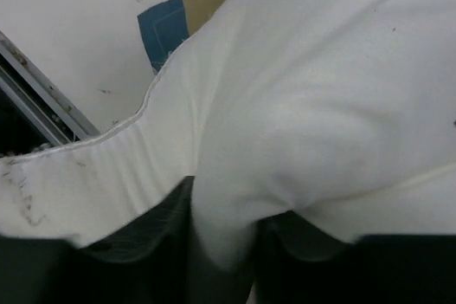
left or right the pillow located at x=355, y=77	Right
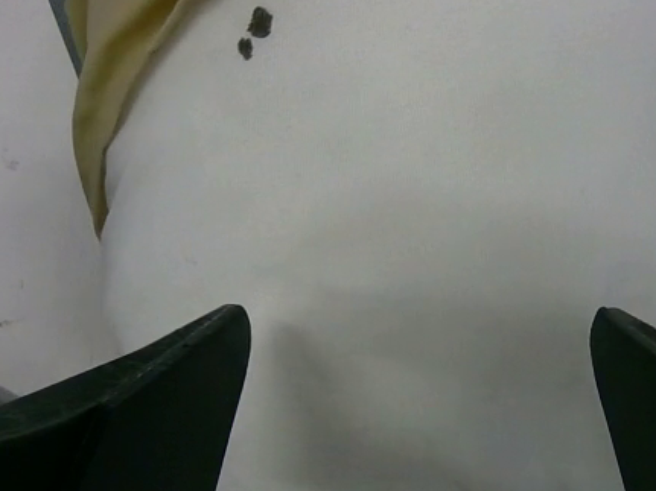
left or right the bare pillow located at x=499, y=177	Right
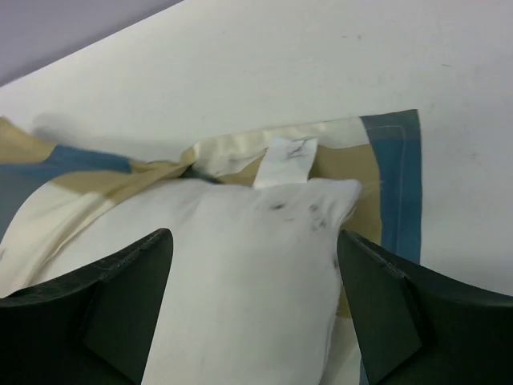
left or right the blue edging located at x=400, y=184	Right
